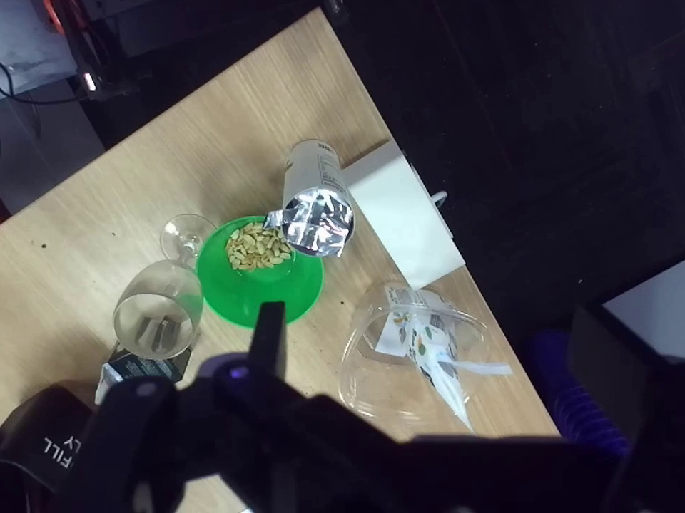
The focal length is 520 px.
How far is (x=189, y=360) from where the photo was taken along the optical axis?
77.3cm

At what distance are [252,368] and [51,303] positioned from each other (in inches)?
28.01

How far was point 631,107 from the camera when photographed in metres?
1.400

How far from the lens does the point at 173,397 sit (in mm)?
106

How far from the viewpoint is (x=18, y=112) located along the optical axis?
99.8cm

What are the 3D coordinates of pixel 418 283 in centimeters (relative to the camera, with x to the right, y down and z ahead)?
(9.6, 3.5, 66.1)

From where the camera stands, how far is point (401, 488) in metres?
0.073

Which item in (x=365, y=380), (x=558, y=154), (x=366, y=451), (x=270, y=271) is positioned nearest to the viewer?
(x=366, y=451)

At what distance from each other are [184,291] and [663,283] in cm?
148.2

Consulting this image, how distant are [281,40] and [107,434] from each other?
1.893 feet

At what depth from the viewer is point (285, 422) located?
9.1 cm

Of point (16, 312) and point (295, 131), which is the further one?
point (16, 312)

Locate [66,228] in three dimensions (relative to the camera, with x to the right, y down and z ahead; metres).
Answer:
(-0.357, -0.036, 0.673)

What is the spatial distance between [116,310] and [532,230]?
4.215ft

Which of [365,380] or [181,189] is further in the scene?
[365,380]

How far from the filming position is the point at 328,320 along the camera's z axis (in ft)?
2.465

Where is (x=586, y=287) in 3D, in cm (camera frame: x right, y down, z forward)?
(74.6, 9.5, 160.9)

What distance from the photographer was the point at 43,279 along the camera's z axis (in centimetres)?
70.1

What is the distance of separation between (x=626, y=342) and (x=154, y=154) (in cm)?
61.0

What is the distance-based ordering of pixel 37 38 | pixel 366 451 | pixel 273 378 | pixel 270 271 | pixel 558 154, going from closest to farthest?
pixel 366 451, pixel 273 378, pixel 37 38, pixel 270 271, pixel 558 154

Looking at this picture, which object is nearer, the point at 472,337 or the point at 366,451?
the point at 366,451

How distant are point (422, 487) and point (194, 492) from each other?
920 mm

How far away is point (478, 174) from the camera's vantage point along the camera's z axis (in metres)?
1.442
